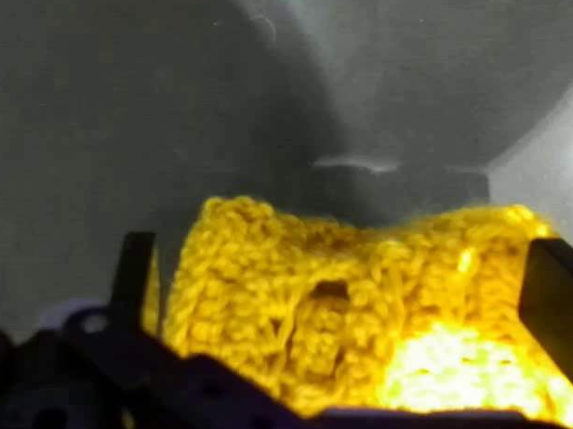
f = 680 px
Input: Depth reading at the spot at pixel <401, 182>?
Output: about 237 mm
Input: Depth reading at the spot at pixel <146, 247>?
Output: about 144 mm
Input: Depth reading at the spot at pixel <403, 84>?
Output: about 238 mm
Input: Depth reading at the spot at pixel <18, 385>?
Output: about 106 mm
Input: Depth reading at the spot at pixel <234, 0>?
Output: about 231 mm
